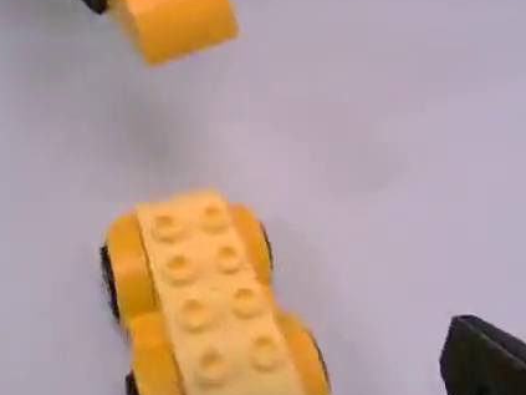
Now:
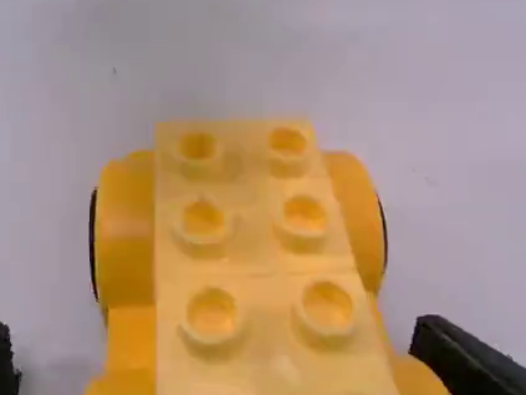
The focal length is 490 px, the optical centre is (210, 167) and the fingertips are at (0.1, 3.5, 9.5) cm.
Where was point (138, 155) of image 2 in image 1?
[126, 219]
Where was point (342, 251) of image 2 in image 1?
[248, 269]
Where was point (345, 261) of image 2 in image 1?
[250, 274]
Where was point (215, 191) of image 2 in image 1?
[181, 248]
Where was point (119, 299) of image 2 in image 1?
[137, 311]
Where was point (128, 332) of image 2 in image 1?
[146, 328]
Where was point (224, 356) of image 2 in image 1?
[203, 330]
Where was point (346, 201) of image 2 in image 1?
[244, 236]
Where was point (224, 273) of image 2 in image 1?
[195, 292]
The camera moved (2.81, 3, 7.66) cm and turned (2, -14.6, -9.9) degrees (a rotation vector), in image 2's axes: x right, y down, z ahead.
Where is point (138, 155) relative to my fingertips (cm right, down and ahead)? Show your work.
Match in image 1: (126, 219)
Lens distortion: small
With the camera's turn undone = (126, 219) rotated by (-2, 14.6, 9.9) degrees = (242, 231)
Disparity in x = 242 - 138 = 104 px
Pixels from centre = 242 - 210 = 32 px
Depth = (focal length * move right - pixels from centre * move ahead) / disparity = (490 * 2.81 - 32 * 7.66) / 104 = (1376.9 - 245.12) / 104 = 1131.78 / 104 = 10.9 cm
Right of the camera = (x - centre x) * depth / focal length = (138 - 210) * 10.9 / 490 = -1.6 cm
Down from the camera = (y - centre y) * depth / focal length = (155 - 167) * 10.9 / 490 = -0.3 cm
Offset = (right, down, depth) - fingertips = (-1.6, -0.3, 10.9) - (0.1, 3.5, 9.5) = (-1.7, -3.8, 1.4) cm
Is that point where the fingertips would close? no
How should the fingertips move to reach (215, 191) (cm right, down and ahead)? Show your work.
Match in image 1: (181, 248)
Lens distortion: small
With the camera's turn undone = (181, 248) rotated by (-2, 14.6, 9.9) degrees = (291, 272)
Disparity in y = 272 - 191 = 81 px
Pixels from centre = 272 - 167 = 105 px
Depth = (focal length * move down - pixels from centre * move ahead) / disparity = (490 * 3 - 105 * 7.66) / 81 = (1470 - 804.3) / 81 = 665.7 / 81 = 8.2 cm
Right of the camera = (x - centre x) * depth / focal length = (215 - 210) * 8.2 / 490 = 0.1 cm
Down from the camera = (y - centre y) * depth / focal length = (191 - 167) * 8.2 / 490 = 0.4 cm
Offset = (right, down, depth) - fingertips = (0.1, 0.4, 8.2) - (0.1, 3.5, 9.5) = (0.0, -3.1, -1.3) cm
Is that point where the fingertips would close? no
